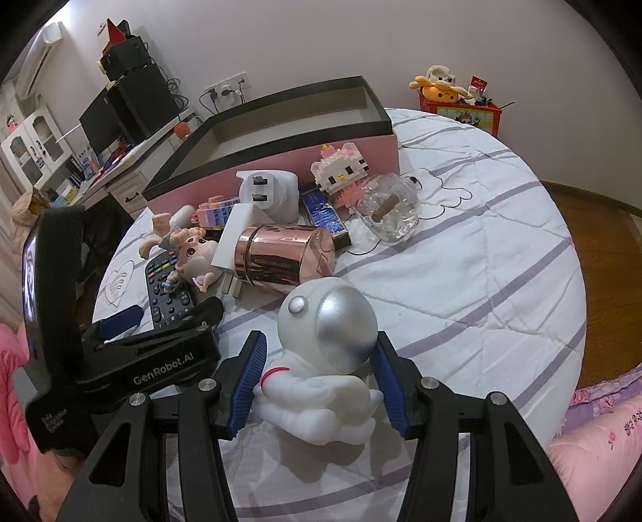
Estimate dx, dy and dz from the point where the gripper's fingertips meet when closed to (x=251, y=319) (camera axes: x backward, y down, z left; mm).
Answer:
(-32, -7, 45)

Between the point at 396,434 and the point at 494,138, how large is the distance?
0.33 metres

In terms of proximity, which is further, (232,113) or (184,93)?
(184,93)

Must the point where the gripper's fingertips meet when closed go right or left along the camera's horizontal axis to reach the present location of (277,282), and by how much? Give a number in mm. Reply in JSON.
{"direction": "left", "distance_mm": 24}

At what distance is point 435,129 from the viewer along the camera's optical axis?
0.811 feet

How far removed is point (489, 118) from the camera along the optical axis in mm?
645

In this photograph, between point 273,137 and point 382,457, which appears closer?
point 382,457

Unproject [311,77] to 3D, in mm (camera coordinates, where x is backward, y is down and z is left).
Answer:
(-863, -899, 23)

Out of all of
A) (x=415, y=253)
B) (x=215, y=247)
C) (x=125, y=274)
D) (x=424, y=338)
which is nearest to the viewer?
(x=424, y=338)

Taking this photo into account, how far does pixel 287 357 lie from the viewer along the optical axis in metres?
0.09

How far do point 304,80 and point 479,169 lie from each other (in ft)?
3.51

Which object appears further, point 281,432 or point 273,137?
point 273,137

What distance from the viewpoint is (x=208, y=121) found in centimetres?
35.3

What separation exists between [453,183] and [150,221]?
37.2 cm

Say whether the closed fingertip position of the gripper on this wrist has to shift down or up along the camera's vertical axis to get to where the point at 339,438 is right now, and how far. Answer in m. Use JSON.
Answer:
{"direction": "down", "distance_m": 0.025}

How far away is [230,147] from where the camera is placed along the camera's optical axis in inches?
13.86

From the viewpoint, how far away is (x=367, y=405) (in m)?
0.09

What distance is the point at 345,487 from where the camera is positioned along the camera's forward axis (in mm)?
88

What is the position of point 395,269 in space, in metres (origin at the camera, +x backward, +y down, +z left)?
(-0.155, -0.004, -0.051)

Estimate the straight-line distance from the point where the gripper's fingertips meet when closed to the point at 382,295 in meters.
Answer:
0.05

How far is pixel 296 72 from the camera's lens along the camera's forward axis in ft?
2.77

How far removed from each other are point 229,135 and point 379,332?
43.6cm

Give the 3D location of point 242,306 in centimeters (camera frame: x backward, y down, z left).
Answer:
(-16.9, 2.2, 5.2)

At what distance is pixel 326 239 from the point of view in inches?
6.04

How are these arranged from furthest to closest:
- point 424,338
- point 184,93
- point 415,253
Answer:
point 184,93, point 415,253, point 424,338

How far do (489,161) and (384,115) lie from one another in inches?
4.84

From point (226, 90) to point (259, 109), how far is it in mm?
917
